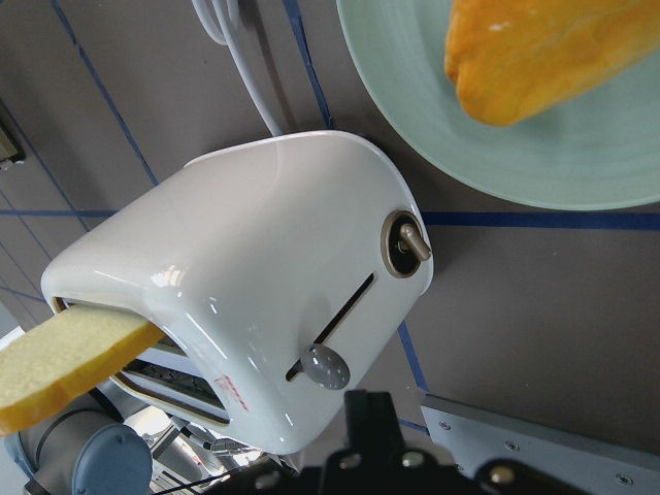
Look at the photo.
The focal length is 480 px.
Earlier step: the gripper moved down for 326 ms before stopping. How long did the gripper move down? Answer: The gripper moved down for 326 ms.
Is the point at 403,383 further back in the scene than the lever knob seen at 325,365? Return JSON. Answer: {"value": true}
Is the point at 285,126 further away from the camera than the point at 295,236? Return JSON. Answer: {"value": true}
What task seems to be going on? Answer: Toasting bread
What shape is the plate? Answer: Round
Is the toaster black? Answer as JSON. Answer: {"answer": "no"}
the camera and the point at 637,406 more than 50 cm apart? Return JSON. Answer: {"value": false}
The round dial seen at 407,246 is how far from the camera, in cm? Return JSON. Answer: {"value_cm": 29.4}
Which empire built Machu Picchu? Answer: Machu Picchu was built by the Inca Empire.
